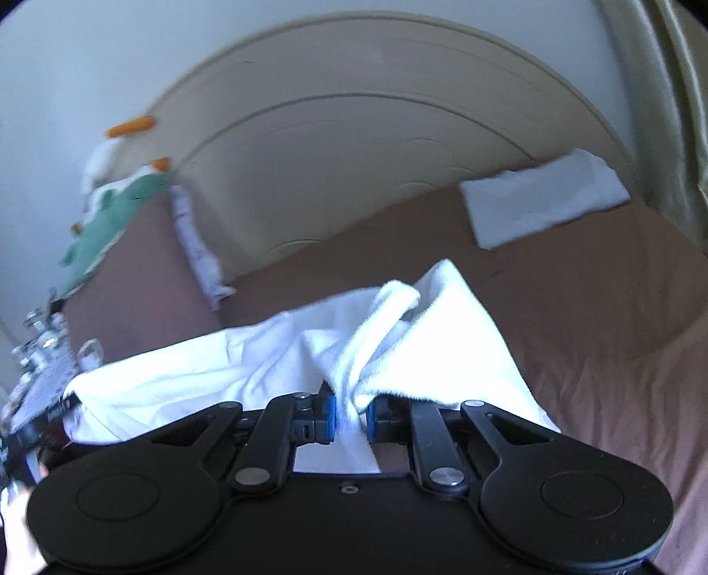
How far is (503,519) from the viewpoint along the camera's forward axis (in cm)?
4.2

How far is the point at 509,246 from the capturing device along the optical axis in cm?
41.0

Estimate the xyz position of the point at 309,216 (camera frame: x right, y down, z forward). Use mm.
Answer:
(-81, -213, 764)

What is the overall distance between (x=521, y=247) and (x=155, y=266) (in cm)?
67.0

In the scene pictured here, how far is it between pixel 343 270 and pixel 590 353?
0.451 metres

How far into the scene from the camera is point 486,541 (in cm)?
3.9

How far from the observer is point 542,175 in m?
0.439

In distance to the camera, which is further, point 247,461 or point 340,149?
point 340,149

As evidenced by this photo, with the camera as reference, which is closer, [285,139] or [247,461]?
[247,461]

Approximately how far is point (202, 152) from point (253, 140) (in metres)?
0.132

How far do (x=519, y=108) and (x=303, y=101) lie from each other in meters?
0.471

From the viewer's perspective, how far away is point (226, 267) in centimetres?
86.7

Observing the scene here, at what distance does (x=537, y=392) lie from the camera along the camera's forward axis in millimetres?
269

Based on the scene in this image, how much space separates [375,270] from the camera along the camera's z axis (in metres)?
0.560

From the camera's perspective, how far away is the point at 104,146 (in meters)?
0.620

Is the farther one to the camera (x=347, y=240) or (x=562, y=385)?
(x=347, y=240)

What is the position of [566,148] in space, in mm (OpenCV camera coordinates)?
(524, -368, 576)

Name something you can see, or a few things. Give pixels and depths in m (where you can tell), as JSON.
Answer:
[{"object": "brown-sheeted bed", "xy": [597, 319], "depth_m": 0.272}, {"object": "white terry-cloth garment", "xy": [398, 327]}]
